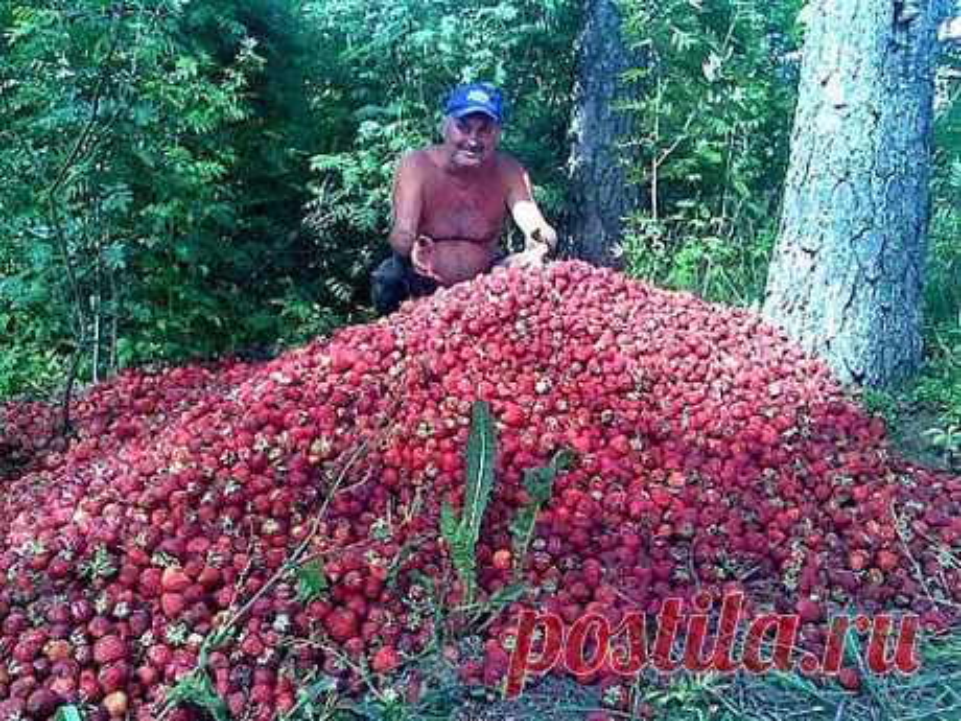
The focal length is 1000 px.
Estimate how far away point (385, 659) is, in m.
1.870
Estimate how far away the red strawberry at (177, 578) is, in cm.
196.8
